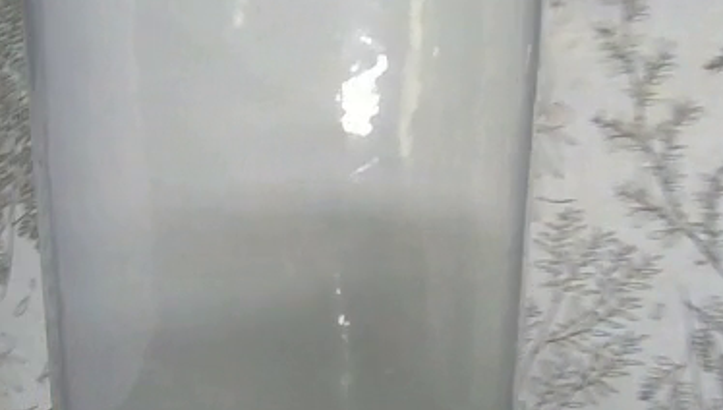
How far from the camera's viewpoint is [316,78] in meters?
0.079

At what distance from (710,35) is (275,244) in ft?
0.844

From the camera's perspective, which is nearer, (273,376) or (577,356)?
(273,376)

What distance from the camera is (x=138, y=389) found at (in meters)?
0.084

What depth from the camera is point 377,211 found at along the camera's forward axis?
0.083m

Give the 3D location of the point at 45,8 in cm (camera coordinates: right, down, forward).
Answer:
(-3.2, -2.0, 8.5)

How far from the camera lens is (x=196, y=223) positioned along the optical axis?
3.17 inches

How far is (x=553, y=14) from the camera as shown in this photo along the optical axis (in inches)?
12.11

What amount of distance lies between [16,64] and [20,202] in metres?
0.057

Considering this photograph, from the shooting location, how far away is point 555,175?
30.4cm

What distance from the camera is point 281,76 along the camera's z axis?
0.259 ft

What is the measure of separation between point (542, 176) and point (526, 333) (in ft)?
0.185

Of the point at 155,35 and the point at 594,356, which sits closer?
the point at 155,35

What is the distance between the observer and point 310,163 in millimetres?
80

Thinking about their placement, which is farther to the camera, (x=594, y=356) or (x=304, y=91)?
(x=594, y=356)

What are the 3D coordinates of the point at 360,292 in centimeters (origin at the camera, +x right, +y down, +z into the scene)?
(0.0, 0.9, 8.3)

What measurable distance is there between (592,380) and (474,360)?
22.1cm

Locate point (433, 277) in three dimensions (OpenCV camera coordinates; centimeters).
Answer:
(0.7, 0.8, 8.6)

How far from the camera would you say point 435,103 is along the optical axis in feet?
0.275

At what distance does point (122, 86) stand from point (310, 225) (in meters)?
0.022
